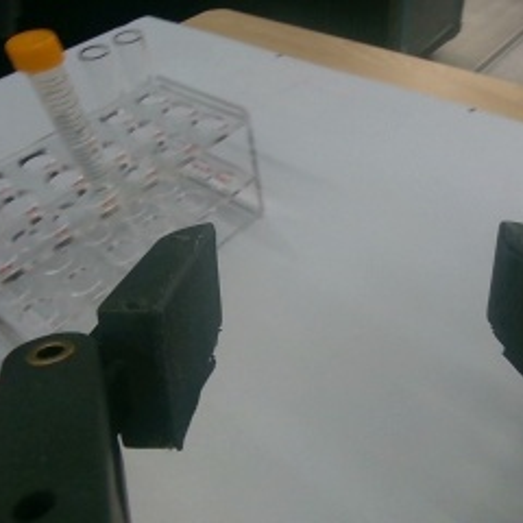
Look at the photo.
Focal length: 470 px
How far does the orange cap lie from the point of view of this shot? Say it as you would aloud.
Answer: Twenty centimetres.
How wide should I open the fingers to get around the orange cap? Say it as you would aloud.
Answer: Two centimetres.
